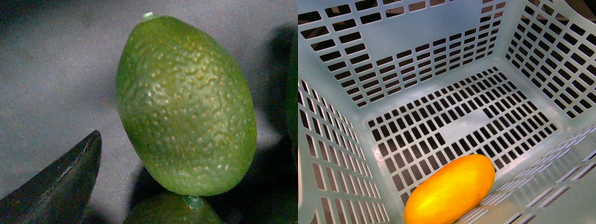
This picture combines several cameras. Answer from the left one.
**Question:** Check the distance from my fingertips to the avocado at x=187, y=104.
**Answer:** 28 millimetres.

